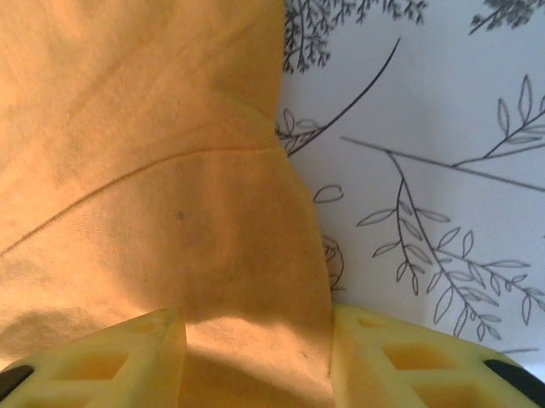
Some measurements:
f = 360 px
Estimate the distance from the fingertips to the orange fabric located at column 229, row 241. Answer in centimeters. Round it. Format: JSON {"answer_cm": 2}
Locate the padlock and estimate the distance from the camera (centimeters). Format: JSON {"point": null, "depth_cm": null}
